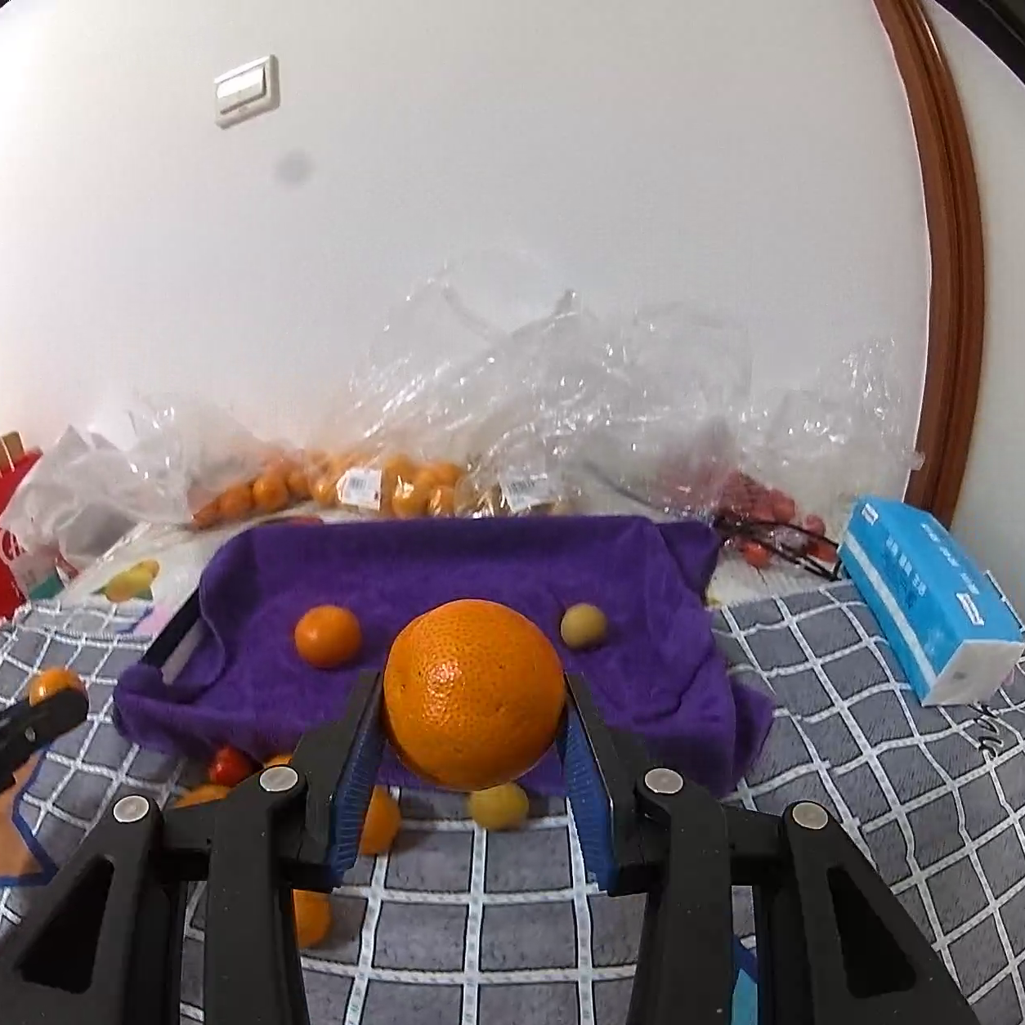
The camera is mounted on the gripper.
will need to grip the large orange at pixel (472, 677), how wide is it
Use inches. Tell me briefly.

roughly 1.5 inches

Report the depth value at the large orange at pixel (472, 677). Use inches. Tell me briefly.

Estimated at 3.8 inches.

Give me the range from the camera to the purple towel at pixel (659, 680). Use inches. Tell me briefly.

Somewhere near 10.2 inches.

